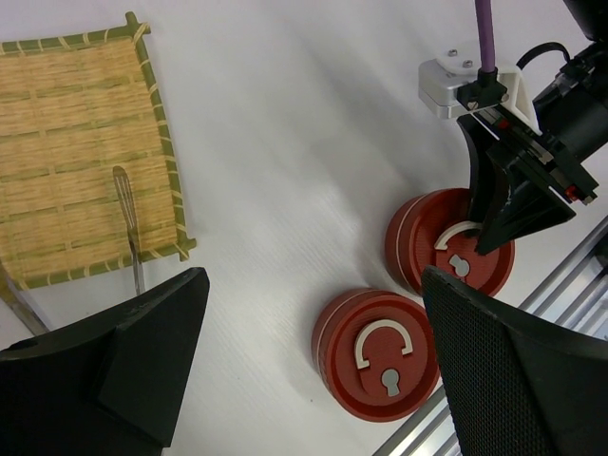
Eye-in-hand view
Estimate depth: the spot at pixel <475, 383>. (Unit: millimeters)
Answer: 100 mm
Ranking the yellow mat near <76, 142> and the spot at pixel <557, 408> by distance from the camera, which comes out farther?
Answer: the yellow mat near <76, 142>
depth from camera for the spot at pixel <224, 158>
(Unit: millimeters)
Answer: 365 mm
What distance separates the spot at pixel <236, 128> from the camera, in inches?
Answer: 14.5 in
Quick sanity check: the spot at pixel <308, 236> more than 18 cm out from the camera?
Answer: yes
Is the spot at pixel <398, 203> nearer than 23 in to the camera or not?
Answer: yes
